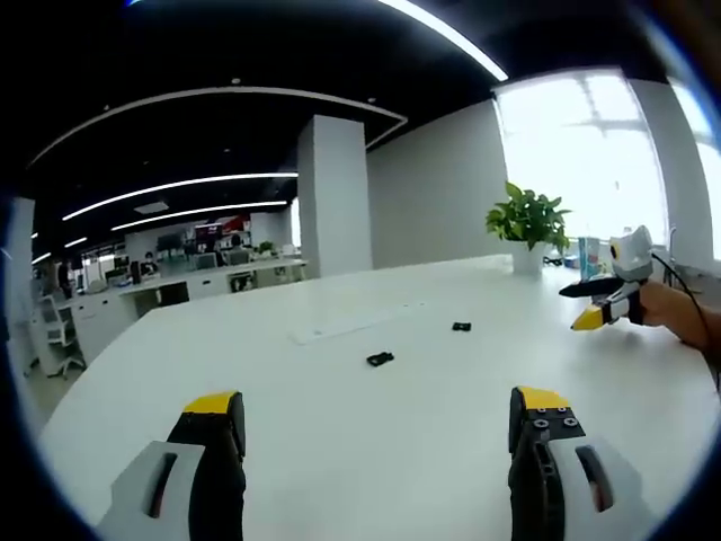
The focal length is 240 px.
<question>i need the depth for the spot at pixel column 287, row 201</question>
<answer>491.2 cm</answer>
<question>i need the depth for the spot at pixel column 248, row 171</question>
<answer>400.6 cm</answer>
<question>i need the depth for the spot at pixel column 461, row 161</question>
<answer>241.8 cm</answer>
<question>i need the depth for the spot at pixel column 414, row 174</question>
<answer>305.4 cm</answer>
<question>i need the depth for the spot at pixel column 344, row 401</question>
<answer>20.6 cm</answer>
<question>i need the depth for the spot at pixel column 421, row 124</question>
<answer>275.7 cm</answer>
